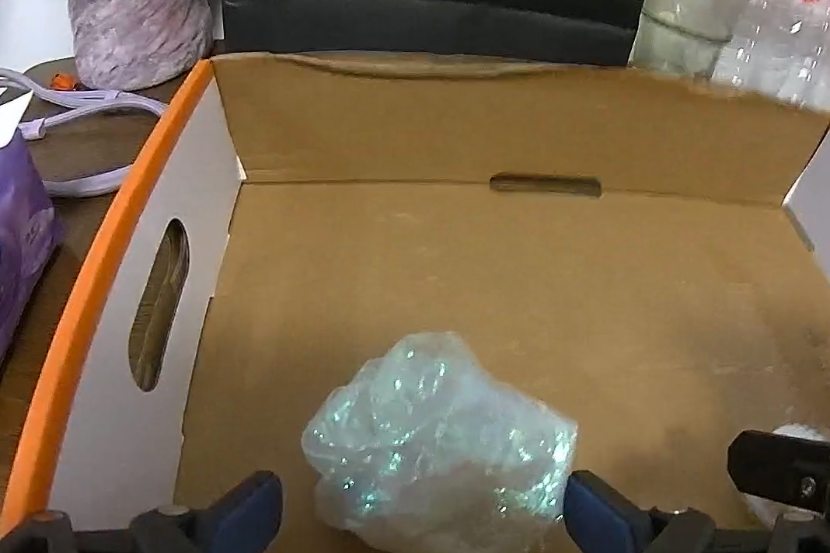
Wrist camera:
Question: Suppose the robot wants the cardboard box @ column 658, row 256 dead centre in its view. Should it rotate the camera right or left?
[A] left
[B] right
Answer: B

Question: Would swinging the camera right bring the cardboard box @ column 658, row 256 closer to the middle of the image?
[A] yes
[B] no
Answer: A

